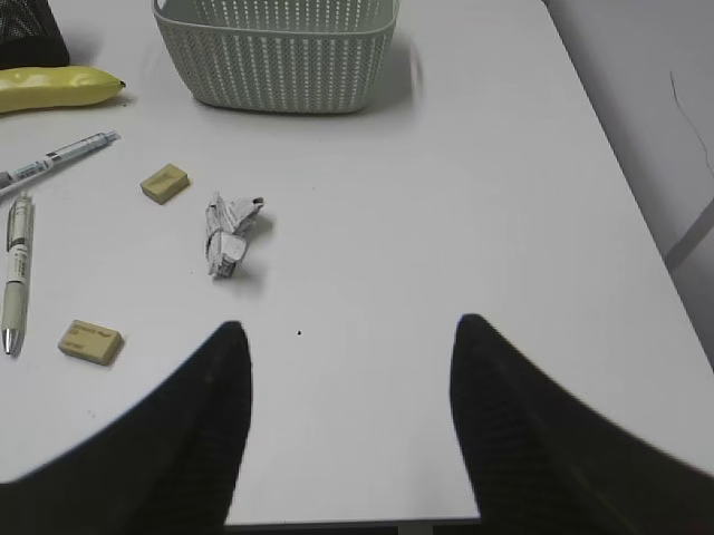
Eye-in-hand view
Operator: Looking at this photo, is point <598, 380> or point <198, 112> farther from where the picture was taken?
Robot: point <198, 112>
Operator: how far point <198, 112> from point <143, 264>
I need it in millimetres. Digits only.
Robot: 175
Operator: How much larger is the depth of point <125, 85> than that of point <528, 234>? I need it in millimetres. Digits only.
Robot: 76
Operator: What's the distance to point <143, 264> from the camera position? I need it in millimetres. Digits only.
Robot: 400
